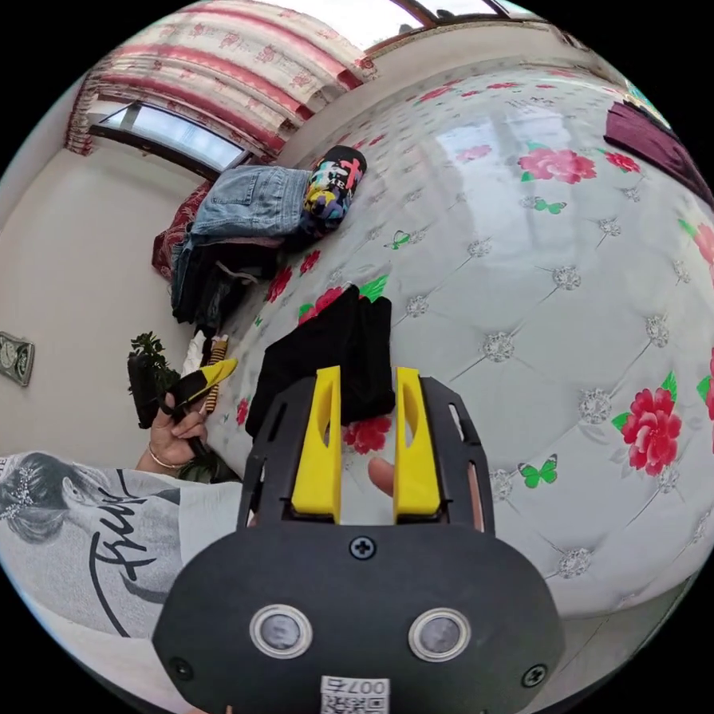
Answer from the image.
point (446, 212) distance from viewpoint - 15.1 in
viewer distance to point (227, 440) - 28.2 in
estimated depth of point (252, 201) - 25.1 in
